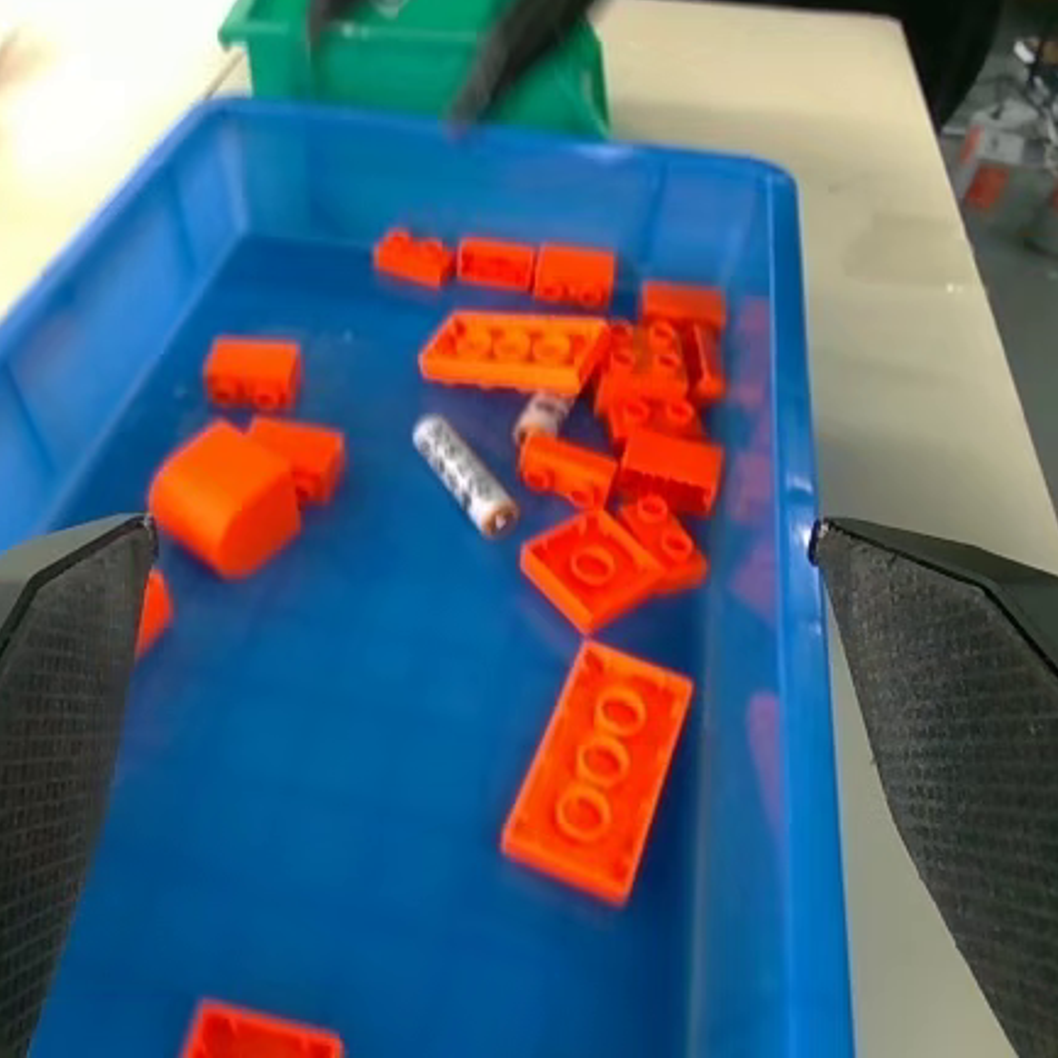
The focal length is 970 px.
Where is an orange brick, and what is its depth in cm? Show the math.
Position in the image: (580, 819)
Opposite edges: (542, 747), (660, 794)
Span in the image = sqrt((660 - 542)^2 + (794 - 747)^2) = 127 px
True span: about 2.9 cm
Depth = focal length * true span / span in the image = 970 * 2.9 / 127 = 22.1 cm
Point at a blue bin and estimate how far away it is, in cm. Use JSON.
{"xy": [335, 722], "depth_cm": 24.8}
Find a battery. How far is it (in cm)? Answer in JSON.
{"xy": [460, 470], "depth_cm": 29.3}
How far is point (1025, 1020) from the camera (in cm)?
6.8
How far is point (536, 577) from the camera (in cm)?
26.8
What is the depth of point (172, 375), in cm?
34.1
